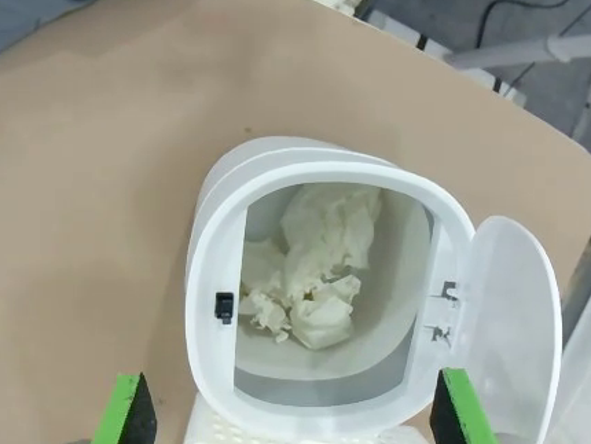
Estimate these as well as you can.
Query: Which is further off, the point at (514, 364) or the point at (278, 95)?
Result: the point at (278, 95)
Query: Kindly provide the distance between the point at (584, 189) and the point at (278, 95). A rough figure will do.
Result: 27 cm
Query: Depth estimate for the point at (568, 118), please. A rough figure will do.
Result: 131 cm
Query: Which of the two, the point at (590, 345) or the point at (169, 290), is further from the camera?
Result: the point at (590, 345)
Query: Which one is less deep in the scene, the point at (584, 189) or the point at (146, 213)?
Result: the point at (146, 213)
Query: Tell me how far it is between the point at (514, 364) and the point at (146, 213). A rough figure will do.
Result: 25 cm
